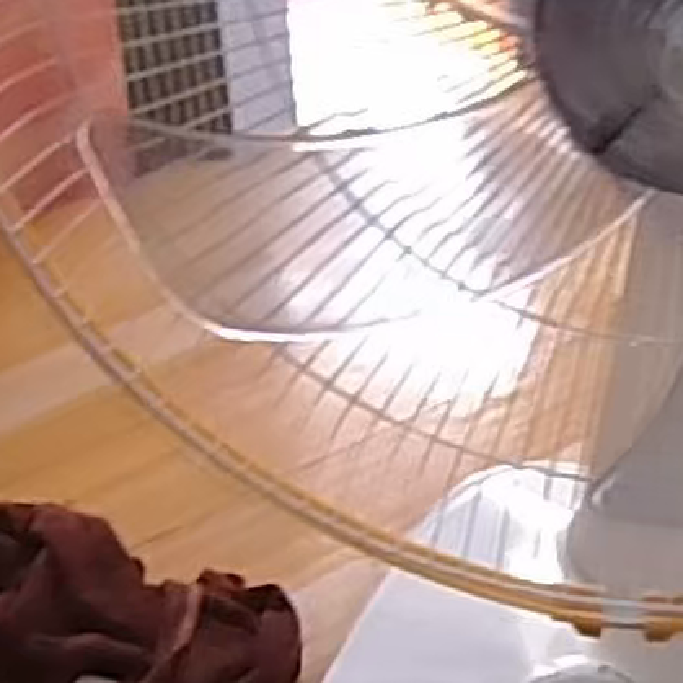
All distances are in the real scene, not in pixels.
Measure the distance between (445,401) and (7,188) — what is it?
392 mm

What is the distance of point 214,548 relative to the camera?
2.308ft

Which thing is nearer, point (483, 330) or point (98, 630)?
point (98, 630)

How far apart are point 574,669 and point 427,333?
25.0 centimetres

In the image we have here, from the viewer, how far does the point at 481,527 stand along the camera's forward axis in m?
0.78

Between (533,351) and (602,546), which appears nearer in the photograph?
(602,546)

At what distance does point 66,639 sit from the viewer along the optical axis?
598mm

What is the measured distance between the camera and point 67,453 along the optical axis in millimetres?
785

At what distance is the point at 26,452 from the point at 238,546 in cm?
16.5

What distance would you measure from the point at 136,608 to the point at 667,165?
0.37m

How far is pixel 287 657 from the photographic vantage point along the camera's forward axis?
62.3 cm

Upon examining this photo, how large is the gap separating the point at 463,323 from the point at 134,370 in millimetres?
339

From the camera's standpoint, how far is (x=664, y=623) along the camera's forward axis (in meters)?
0.45

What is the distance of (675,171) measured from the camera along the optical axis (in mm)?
337

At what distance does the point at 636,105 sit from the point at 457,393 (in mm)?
420

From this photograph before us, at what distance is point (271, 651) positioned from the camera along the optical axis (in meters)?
0.62

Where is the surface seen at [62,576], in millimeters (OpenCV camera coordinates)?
(-133, 112, 613)

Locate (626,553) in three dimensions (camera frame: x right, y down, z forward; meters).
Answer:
(0.129, 0.096, 0.572)

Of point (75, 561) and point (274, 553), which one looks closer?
point (75, 561)

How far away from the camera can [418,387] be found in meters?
0.75

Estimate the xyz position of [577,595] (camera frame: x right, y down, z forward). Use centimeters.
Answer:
(8.5, 9.2, 45.6)
